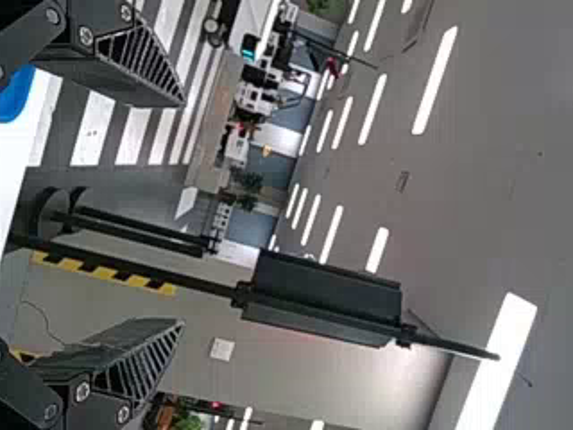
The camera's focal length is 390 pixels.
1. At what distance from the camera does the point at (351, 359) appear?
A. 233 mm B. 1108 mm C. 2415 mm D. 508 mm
C. 2415 mm
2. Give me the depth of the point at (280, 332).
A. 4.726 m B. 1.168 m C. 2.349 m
C. 2.349 m
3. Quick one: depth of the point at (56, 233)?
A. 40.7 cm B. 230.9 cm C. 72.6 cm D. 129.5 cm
B. 230.9 cm
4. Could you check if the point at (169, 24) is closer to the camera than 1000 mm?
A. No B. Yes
A. No
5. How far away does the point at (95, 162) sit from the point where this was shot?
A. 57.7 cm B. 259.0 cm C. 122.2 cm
B. 259.0 cm
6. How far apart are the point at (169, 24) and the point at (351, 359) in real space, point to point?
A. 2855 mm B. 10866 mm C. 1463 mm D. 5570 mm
A. 2855 mm
